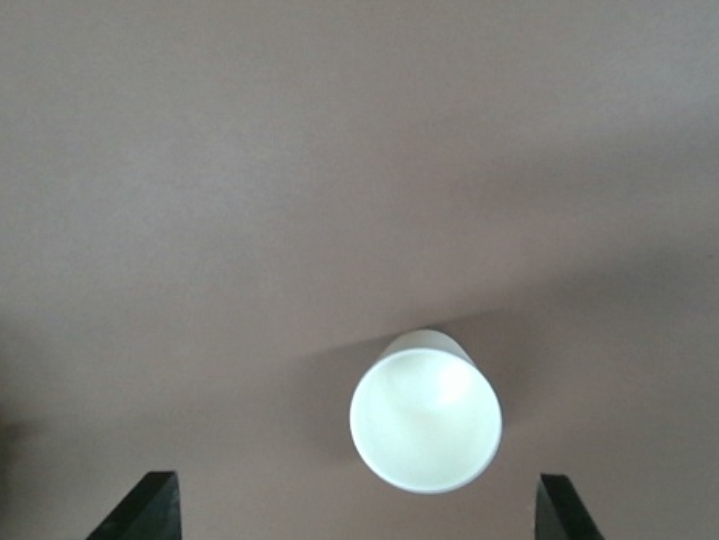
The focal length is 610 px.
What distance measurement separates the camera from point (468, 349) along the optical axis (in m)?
0.39

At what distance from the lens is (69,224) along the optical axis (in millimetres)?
389

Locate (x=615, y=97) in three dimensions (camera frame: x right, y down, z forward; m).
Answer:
(0.155, -0.104, 0.358)

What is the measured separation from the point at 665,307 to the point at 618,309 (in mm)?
30

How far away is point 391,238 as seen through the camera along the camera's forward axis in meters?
0.38

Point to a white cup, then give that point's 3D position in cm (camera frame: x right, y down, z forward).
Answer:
[422, 414], at (4.1, 9.2, 38.4)

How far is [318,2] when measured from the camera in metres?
0.36

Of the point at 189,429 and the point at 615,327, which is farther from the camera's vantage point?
the point at 189,429

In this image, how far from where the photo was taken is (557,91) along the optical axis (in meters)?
0.36

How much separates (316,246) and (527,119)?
15.1 cm

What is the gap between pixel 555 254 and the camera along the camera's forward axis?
373mm

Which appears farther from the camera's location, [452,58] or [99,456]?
[99,456]

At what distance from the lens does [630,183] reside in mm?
364

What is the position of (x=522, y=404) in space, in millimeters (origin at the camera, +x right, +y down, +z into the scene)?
(107, 88, 388)

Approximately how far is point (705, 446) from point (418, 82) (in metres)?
0.30

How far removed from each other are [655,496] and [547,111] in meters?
0.26

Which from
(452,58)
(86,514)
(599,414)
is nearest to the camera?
(452,58)

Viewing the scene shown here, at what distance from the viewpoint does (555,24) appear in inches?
13.94
